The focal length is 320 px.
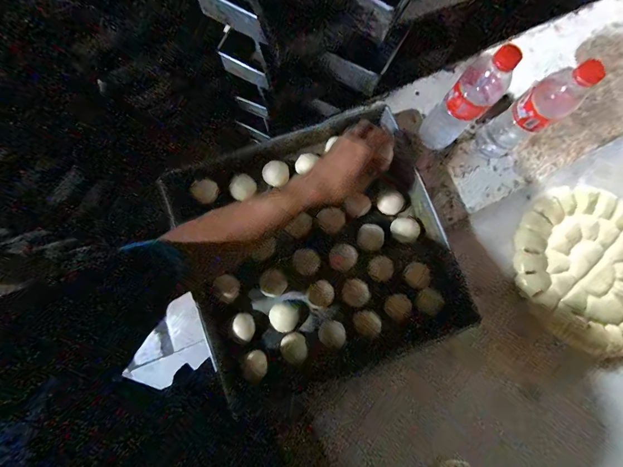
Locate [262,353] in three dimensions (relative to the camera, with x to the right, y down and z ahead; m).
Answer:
(-0.080, 0.197, 0.522)

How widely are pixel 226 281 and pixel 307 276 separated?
13.6 centimetres

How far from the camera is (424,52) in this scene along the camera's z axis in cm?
61.3

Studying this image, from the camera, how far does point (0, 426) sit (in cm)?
33.3

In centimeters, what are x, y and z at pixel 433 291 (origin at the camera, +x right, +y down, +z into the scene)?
(20.7, 9.9, 53.8)

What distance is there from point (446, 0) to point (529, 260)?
0.490 meters

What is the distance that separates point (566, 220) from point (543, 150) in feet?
0.490

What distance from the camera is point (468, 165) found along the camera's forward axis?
613mm

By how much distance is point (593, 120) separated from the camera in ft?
2.125

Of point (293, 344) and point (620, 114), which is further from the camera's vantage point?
point (620, 114)

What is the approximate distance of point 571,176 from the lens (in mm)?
615

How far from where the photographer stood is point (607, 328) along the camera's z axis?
556mm

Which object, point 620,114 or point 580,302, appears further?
point 620,114

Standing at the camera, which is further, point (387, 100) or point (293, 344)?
point (387, 100)

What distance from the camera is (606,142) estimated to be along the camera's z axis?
645 millimetres

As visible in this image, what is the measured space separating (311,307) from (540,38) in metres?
0.723

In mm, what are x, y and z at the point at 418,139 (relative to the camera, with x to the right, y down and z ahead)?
(212, -185, 625)

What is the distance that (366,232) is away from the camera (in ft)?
1.820

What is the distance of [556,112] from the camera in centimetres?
46.0

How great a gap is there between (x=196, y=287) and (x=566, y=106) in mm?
605

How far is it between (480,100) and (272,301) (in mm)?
454
